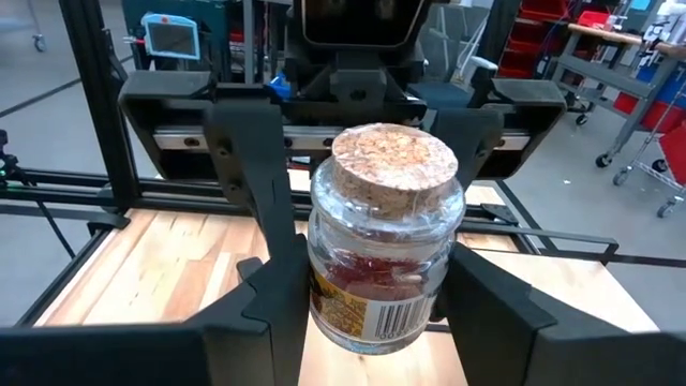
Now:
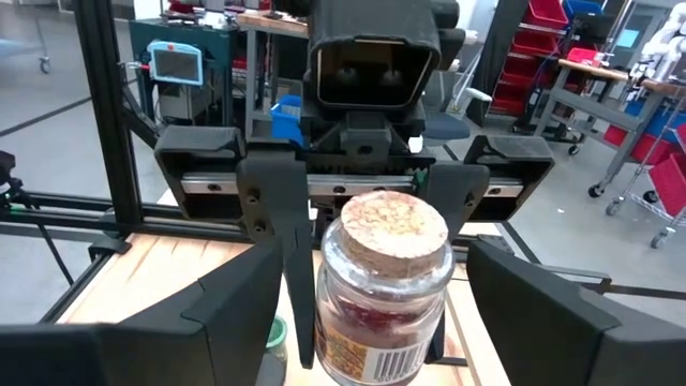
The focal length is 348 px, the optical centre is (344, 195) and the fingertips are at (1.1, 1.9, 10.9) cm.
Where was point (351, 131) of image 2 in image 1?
[341, 72]
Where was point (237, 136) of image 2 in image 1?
[213, 81]
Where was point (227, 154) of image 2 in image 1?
[206, 105]
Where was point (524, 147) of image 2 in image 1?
[533, 91]
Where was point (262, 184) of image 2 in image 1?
[233, 134]
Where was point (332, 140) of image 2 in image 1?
[321, 86]
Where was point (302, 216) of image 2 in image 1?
[280, 169]
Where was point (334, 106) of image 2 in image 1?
[323, 47]
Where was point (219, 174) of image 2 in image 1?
[196, 127]
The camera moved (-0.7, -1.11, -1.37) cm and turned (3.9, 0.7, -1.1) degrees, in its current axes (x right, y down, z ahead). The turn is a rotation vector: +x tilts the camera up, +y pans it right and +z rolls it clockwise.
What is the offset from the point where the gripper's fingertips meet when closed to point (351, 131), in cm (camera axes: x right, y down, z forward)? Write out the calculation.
In image 1: (341, 72)
Lens distortion: small
With the camera's turn undone = (341, 72) rotated by (-3.9, -0.7, 1.1) degrees = (339, 98)
Parallax in y = 98 - 131 = -33 px
Pixels from centre = 98 - 195 = -97 px
Depth = (focal length × move down - pixels from centre × move ahead) / parallax = (348 × (-1.11) - (-97) × (-1.37)) / (-33) = (-386.28 - 132.89) / (-33) = -519.17 / (-33) = 15.7 cm
Right of the camera = (x - centre x) × depth / focal length = (351 - 344) × 15.7 / 348 = 0.3 cm
Down from the camera = (y - centre y) × depth / focal length = (131 - 195) × 15.7 / 348 = -2.9 cm
From the fingertips = (right, down, depth) - fingertips = (0.3, -2.9, 15.7) - (1.1, 1.9, 10.9) = (-0.8, -4.8, 4.8) cm
Between the fingers? no
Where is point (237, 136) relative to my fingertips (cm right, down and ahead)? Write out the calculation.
In image 1: (213, 81)
Lens distortion: small
With the camera's turn undone = (213, 81) rotated by (-3.9, -0.7, 1.1) degrees = (213, 104)
Parallax in y = 104 - 136 = -32 px
Pixels from centre = 104 - 195 = -91 px
Depth = (focal length × move down - pixels from centre × move ahead) / parallax = (348 × (-1.11) - (-91) × (-1.37)) / (-32) = (-386.28 - 124.67) / (-32) = -510.95 / (-32) = 16.0 cm
Right of the camera = (x - centre x) × depth / focal length = (237 - 344) × 16.0 / 348 = -4.9 cm
Down from the camera = (y - centre y) × depth / focal length = (136 - 195) × 16.0 / 348 = -2.7 cm
From the fingertips = (right, down, depth) - fingertips = (-4.9, -2.7, 16.0) - (1.1, 1.9, 10.9) = (-6.0, -4.6, 5.1) cm
Between the fingers? no
